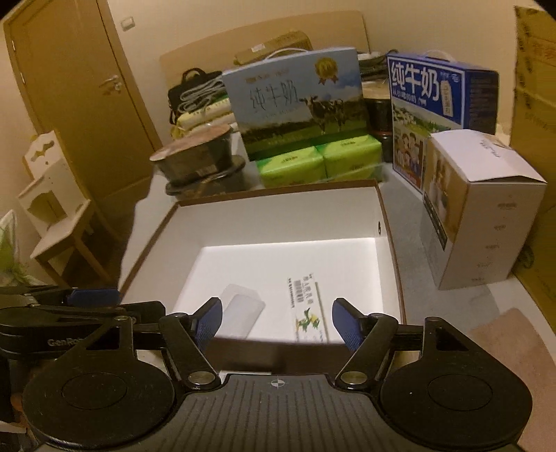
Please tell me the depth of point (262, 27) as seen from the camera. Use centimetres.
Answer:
115.8 cm.
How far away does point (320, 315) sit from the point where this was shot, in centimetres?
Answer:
32.1 cm.
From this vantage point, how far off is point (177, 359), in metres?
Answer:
0.065 m.
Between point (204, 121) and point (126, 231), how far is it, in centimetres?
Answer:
107.6 cm.
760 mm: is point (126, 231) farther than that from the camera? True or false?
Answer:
True.
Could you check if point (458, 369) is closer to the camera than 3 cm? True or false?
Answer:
False.
